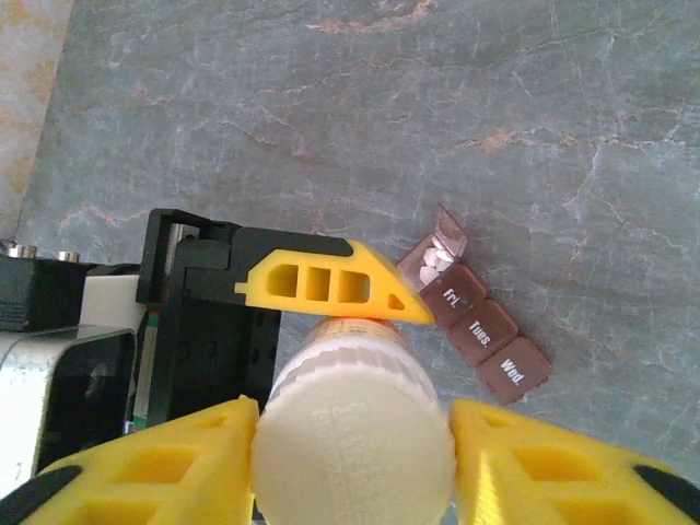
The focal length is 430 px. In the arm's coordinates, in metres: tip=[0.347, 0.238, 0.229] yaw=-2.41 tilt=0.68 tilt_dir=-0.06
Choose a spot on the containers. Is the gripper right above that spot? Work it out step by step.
Containers: at (483, 329)
Spot straight below the gripper: (356, 419)
Gap right in the picture ~ -0.015 m, after correcting for the viewing angle (in raw pixels, the point is right of the landing spot)
Gap up in the picture ~ -0.006 m, after correcting for the viewing angle (in raw pixels, the point is above the landing spot)
Picture right, in the arm's axes = (cos(yaw), sin(yaw)) = (cos(-2.41), sin(-2.41)) = (-0.744, -0.668)
Picture up, in the arm's axes = (-sin(yaw), cos(yaw)) = (0.668, -0.744)
Move = gap right * picture right + gap up * picture up = -0.015 * (-0.744, -0.668) + (-0.006) * (0.668, -0.744) = (0.007, 0.014) m
New position = tip + move = (0.347, 0.238) + (0.007, 0.014) = (0.354, 0.252) m
Length of the move = sqrt(0.007**2 + 0.014**2) = 0.016 m
Lined up (within 0.02 m)? 0.016 < 0.02, so yes
